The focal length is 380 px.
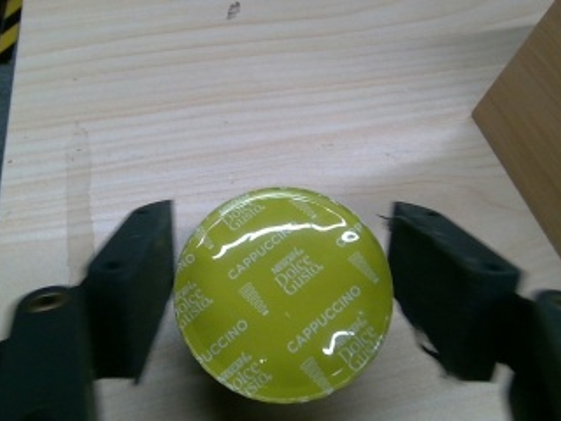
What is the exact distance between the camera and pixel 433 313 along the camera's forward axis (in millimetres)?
81

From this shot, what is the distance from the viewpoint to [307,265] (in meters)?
0.084

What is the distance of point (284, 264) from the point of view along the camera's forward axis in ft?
0.276

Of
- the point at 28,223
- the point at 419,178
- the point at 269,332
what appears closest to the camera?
the point at 269,332

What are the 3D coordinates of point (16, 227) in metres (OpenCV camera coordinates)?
(-0.098, 0.006, 0.132)

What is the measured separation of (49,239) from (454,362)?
0.429ft

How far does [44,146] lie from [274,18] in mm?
130

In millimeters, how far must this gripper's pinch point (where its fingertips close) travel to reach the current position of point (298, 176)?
44

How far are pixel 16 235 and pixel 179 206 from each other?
0.060 m

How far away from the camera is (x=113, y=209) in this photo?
0.139 m

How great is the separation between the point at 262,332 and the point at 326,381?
0.016 meters

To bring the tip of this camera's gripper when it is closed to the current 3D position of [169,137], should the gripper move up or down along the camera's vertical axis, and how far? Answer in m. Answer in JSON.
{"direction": "up", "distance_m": 0.038}

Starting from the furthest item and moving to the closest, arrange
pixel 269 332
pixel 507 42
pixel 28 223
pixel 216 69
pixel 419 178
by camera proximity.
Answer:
pixel 507 42 > pixel 216 69 > pixel 419 178 > pixel 28 223 > pixel 269 332

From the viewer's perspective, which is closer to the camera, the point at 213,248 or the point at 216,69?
the point at 213,248

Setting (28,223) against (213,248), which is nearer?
(213,248)

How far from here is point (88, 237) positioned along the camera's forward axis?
132mm

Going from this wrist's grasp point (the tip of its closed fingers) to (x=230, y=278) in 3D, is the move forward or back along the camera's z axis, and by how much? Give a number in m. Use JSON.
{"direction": "back", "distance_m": 0.032}

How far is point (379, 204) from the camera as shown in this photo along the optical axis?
14.8cm

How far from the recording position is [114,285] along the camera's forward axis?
6.5cm

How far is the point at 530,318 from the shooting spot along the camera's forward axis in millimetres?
66

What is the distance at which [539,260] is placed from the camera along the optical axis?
5.57 inches

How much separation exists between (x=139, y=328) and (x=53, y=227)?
0.086 metres

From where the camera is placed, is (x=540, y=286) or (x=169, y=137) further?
(x=169, y=137)

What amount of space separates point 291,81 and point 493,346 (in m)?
0.139

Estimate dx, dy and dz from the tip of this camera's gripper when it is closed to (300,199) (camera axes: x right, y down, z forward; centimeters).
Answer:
(0.5, -1.0, -2.3)

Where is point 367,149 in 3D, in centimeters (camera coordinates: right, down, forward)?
(3.5, -2.5, 16.1)

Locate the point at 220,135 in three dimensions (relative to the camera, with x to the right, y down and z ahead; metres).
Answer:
(-0.026, -0.031, 0.159)
